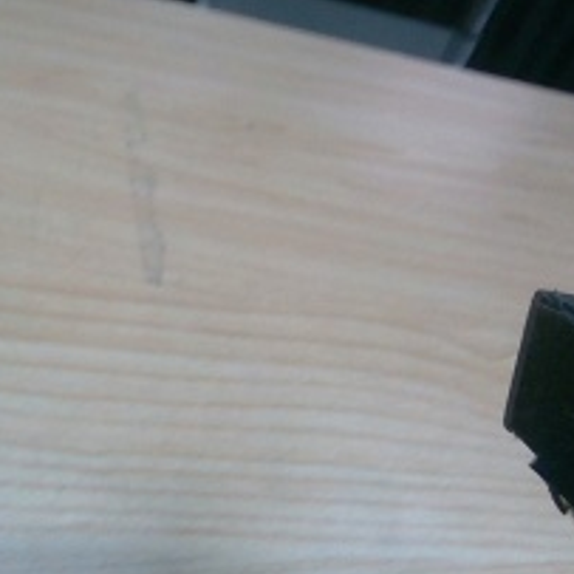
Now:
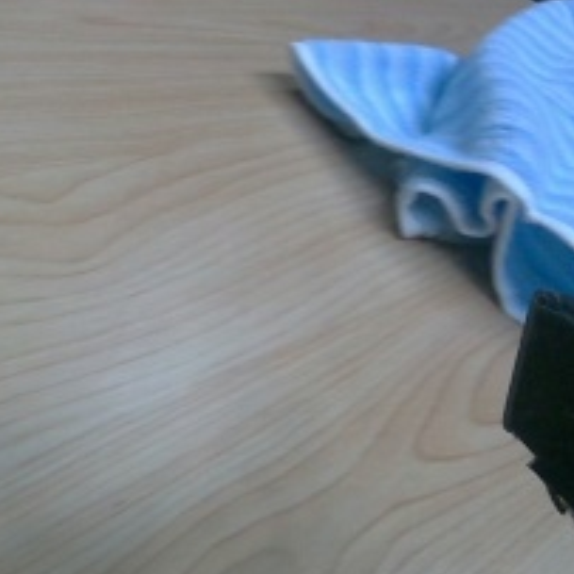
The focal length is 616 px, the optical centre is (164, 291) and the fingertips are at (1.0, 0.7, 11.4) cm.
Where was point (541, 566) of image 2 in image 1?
out of view
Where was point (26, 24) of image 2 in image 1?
[457, 210]
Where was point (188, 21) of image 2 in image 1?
out of view
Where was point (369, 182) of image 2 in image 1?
out of view
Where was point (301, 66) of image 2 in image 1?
out of view
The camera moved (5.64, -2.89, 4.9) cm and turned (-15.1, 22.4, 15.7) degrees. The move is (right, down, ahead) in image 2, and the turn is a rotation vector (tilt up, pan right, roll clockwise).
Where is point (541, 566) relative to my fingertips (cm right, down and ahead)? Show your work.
In image 1: out of view, so can't triangulate
Estimated depth ≈ 15.5 cm
Right of the camera = (x − centre x) × depth / focal length = (541 − 164) × 15.5 / 616 = 9.5 cm
Down from the camera = (y − centre y) × depth / focal length = (566 − 291) × 15.5 / 616 = 6.9 cm
Offset = (right, down, depth) − fingertips = (9.5, 6.9, 15.5) − (1.0, 0.7, 11.4) = (8.5, 6.2, 4.1) cm
Would the fingertips close on that exact spot? no
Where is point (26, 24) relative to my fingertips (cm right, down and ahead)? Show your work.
In image 1: (457, 210)
Lens distortion: small
Without the rotation = (457, 210) rotated by (15.1, -22.4, -15.7) degrees = (157, 6)
Parallax in x = 157 − 26 = 131 px
Pixels from centre = 157 − 164 = -7 px
Depth = (focal length × move right − pixels from centre × move ahead) / parallax = (616 × 5.64 − (-7) × 4.9) / 131 = (3474.24 − (-34.3)) / 131 = 3508.54 / 131 = 26.8 cm
Right of the camera = (x − centre x) × depth / focal length = (26 − 164) × 26.8 / 616 = -6.0 cm
Down from the camera = (y − centre y) × depth / focal length = (24 − 291) × 26.8 / 616 = -11.6 cm
Offset = (right, down, depth) − fingertips = (-6.0, -11.6, 26.8) − (1.0, 0.7, 11.4) = (-7.0, -12.3, 15.4) cm
Would the fingertips close on that exact spot? no
